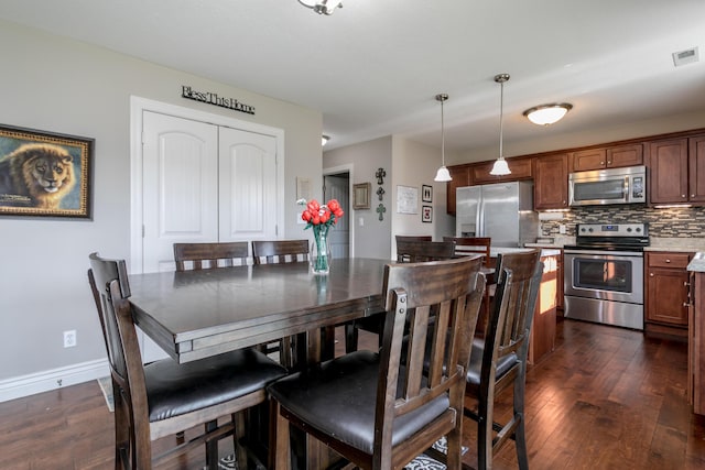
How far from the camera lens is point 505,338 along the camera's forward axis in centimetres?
129

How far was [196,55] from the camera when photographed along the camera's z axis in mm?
2650

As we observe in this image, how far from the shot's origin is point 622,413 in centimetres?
199

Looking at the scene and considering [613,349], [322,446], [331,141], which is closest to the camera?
[322,446]

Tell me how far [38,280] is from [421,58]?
321 centimetres

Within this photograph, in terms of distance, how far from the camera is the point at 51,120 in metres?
2.33

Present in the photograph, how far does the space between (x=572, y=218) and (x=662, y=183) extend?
3.45 feet

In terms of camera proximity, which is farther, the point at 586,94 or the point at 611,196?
the point at 611,196

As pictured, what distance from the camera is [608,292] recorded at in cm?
382

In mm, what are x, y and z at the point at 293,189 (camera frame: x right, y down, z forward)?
(-640, -491, 3686)

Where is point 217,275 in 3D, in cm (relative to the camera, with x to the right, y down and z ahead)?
(-69, 21, 174)

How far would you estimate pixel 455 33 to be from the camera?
2354 millimetres

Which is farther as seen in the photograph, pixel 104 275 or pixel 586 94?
pixel 586 94

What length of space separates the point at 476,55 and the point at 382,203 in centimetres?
241

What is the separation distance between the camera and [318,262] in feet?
5.98

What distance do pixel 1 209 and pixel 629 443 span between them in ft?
12.6

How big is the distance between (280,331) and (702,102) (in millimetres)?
4800

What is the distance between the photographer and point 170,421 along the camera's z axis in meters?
0.99

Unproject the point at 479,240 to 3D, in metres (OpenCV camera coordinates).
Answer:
(1.11, 0.05, 2.97)

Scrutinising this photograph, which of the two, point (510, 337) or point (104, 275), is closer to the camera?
point (104, 275)

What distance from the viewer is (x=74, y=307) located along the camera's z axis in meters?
2.45

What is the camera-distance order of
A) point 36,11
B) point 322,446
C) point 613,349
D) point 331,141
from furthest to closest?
1. point 331,141
2. point 613,349
3. point 36,11
4. point 322,446

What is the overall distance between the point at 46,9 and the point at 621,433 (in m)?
4.11
